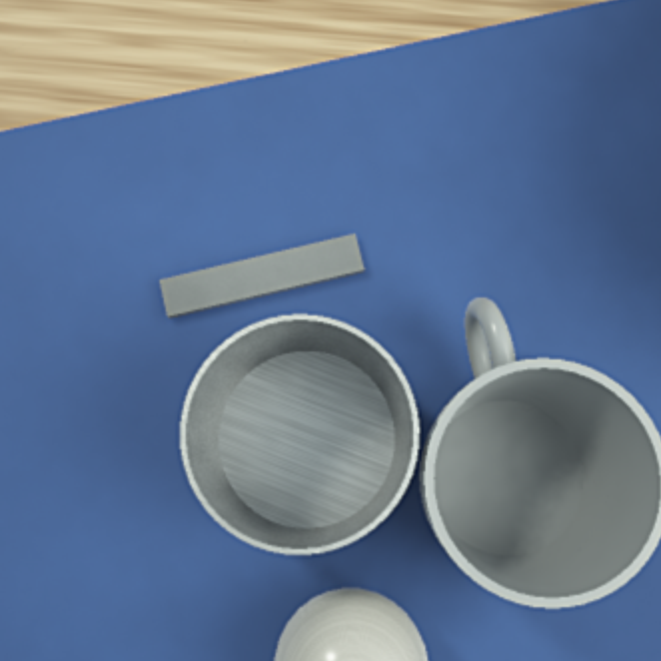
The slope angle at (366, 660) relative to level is 21°.
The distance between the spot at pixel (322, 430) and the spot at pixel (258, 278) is 82 mm.
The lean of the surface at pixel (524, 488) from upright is 90°.
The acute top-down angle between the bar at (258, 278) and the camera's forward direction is 78°.
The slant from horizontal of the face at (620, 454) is 85°.
